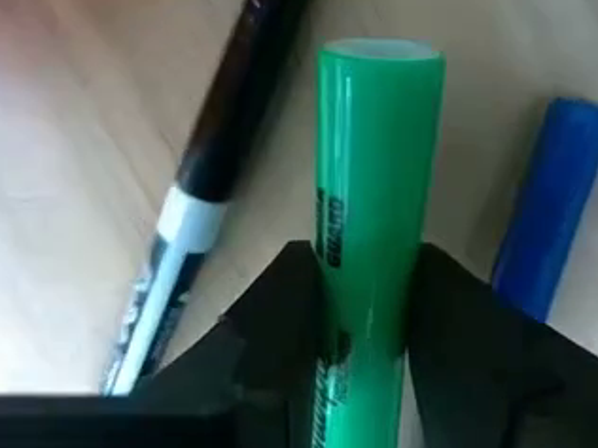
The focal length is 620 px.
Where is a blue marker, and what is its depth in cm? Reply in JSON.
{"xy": [578, 125], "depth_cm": 9.5}
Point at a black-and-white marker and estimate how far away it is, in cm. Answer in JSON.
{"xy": [258, 51], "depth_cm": 10.0}
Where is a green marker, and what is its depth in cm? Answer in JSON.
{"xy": [379, 72], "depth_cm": 7.9}
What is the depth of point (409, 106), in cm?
8.1
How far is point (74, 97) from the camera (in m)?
0.12
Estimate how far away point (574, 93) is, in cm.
10.2
